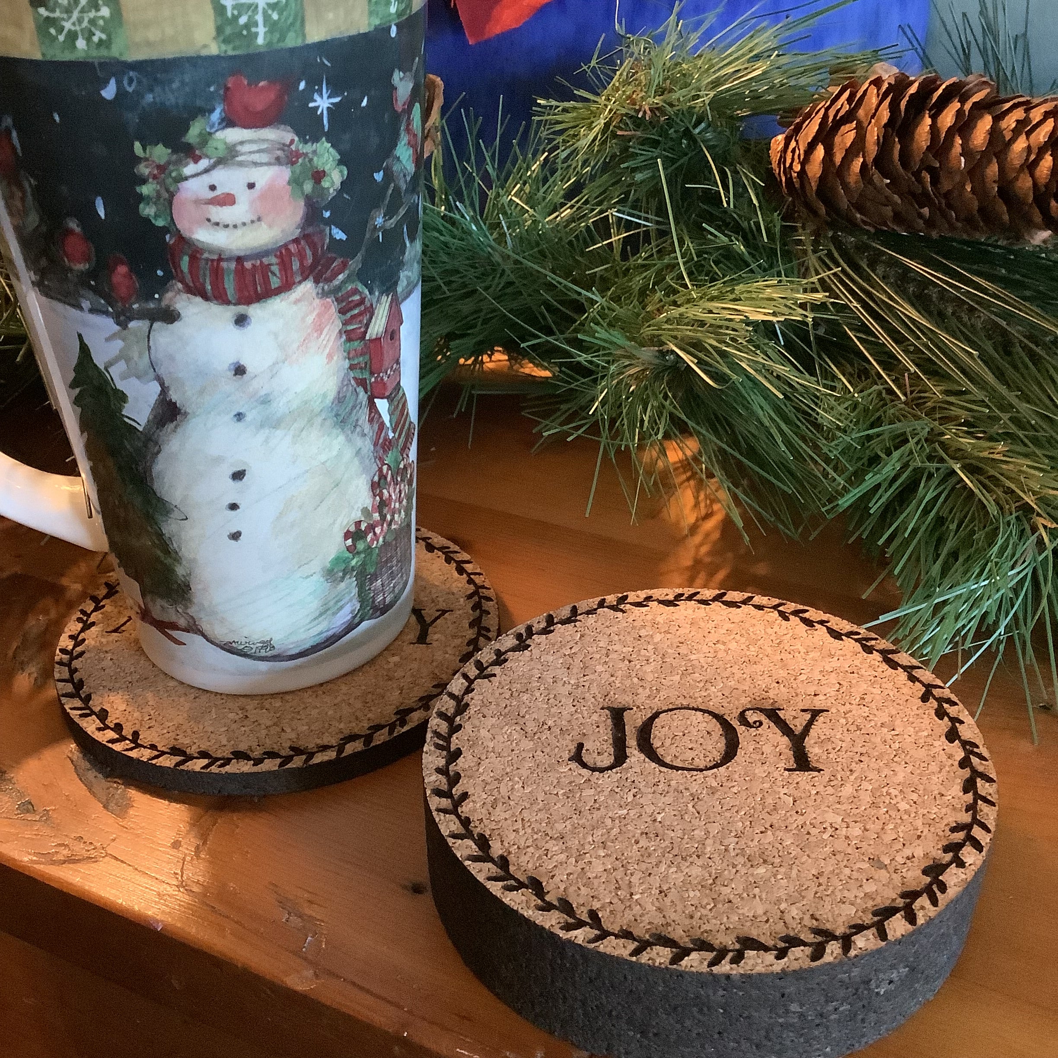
| the cork coaster at (268, 723) longest dimension | 9.8 centimeters |
| range to the cork coaster at (268, 723) | 34.9 centimeters |
